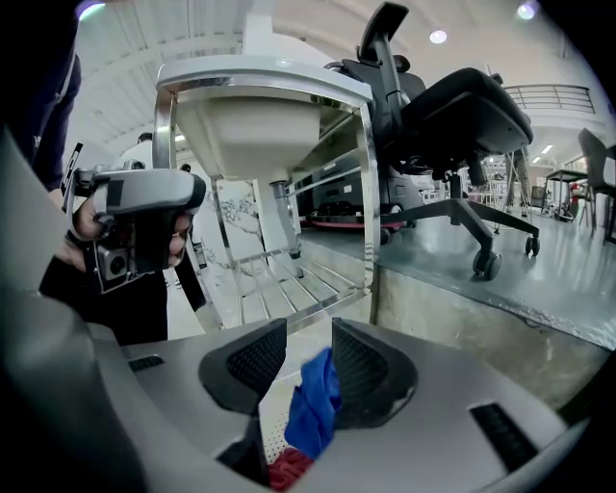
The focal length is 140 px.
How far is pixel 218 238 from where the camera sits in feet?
3.25

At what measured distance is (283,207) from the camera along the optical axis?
1.566 feet

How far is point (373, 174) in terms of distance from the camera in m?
0.32

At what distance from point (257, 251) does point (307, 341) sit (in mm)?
879

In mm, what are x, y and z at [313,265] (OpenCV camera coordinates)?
(21, 89, 778)

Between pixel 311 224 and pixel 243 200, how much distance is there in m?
0.57

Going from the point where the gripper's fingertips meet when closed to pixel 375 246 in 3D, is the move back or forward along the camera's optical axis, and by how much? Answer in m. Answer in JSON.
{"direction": "forward", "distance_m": 0.265}

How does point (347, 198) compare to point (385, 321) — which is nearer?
point (385, 321)

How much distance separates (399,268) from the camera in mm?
348

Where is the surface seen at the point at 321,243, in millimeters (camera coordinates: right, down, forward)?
(63, -28, 723)

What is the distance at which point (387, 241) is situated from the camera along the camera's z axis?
519mm

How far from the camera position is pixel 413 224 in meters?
0.69

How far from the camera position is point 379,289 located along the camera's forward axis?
1.336ft

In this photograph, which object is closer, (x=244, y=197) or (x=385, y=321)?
(x=385, y=321)

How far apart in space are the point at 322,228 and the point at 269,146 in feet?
2.57

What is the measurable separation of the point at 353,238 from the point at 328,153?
15.79 inches

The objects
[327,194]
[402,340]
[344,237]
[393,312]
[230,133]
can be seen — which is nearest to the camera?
[402,340]

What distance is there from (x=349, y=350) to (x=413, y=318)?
358 mm

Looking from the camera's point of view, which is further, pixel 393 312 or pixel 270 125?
pixel 393 312

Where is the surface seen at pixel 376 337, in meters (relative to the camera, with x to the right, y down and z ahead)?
(0.039, 0.051, 0.072)

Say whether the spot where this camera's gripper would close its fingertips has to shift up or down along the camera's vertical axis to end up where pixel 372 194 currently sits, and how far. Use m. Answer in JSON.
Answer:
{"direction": "up", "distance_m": 0.189}

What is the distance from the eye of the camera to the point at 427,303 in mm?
271

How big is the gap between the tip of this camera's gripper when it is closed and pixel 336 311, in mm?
269

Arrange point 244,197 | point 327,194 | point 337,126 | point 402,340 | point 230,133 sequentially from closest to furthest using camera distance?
point 402,340 → point 230,133 → point 337,126 → point 327,194 → point 244,197

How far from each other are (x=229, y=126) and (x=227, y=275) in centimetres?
108.7

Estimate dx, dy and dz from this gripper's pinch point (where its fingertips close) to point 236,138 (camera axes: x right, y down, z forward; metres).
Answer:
(-0.146, -0.286, 0.137)

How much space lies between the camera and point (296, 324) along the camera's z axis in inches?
11.82
